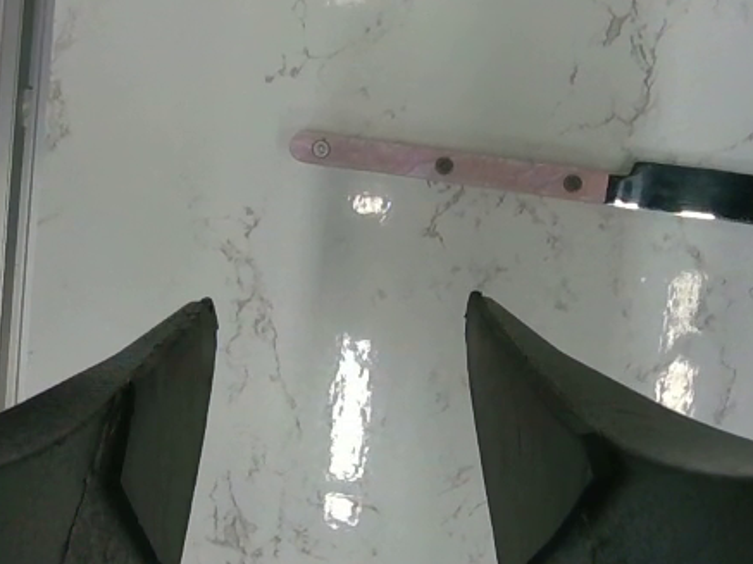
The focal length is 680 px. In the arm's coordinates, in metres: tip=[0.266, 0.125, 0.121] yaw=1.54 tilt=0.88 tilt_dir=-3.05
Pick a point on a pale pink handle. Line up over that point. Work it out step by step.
Pale pink handle: pixel (314, 147)
Going straight down, the gripper lands at: (386, 278)
Error right in the image ≈ -0.027 m
Error up in the image ≈ 0.049 m
Image right, in the arm's axes = (cos(yaw), sin(yaw)) = (cos(1.54), sin(1.54)) = (0.031, 1.000)
Image up, in the arm's axes = (-sin(yaw), cos(yaw)) = (-1.000, 0.031)
Move = error right × image right + error up × image up = -0.027 × (0.031, 1.000) + 0.049 × (-1.000, 0.031) = (-0.050, -0.025) m
Target = tip + move = (0.266, 0.125) + (-0.050, -0.025) = (0.216, 0.100) m
Length of the move = √((-0.050)² + (-0.025)²) = 0.056 m
Lined up already (within 0.02 m)? 0.056 ≥ 0.02, so no
